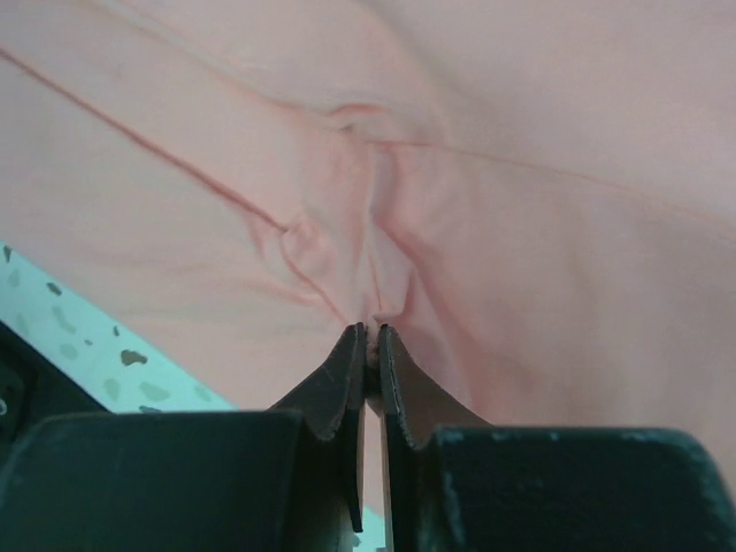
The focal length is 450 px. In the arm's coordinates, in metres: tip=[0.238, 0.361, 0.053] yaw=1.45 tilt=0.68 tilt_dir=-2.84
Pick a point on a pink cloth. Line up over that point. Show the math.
Pink cloth: at (497, 178)
Going straight down, the gripper lands at: (401, 306)
Error right in the picture ≈ 0.034 m
Error up in the picture ≈ 0.050 m
Picture right, in the arm's axes = (cos(yaw), sin(yaw)) = (cos(1.45), sin(1.45)) = (0.121, 0.993)
Picture up, in the arm's axes = (-sin(yaw), cos(yaw)) = (-0.993, 0.121)
Move = error right * picture right + error up * picture up = 0.034 * (0.121, 0.993) + 0.050 * (-0.993, 0.121) = (-0.046, 0.040) m
Target = tip + move = (0.238, 0.361) + (-0.046, 0.040) = (0.192, 0.401) m
Length of the move = sqrt((-0.046)^2 + 0.040^2) = 0.061 m
Already lined up (within 0.02 m)? 0.061 >= 0.02, so no
